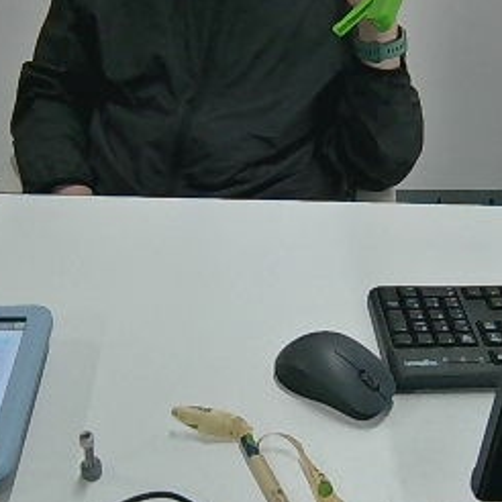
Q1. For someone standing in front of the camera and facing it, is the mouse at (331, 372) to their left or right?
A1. Left.

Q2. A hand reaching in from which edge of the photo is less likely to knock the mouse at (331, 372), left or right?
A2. Left.

